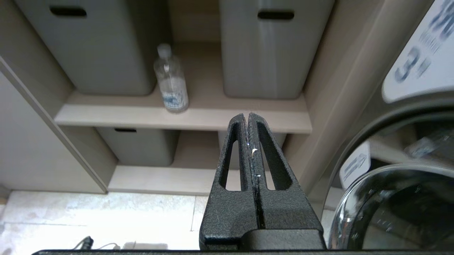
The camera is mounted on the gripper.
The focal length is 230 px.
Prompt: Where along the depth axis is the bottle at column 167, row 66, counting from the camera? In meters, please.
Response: 0.568 m

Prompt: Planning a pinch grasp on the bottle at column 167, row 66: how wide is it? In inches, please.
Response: 2.7 in

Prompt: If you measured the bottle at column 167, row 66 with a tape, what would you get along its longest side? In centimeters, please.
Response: 19.3 cm

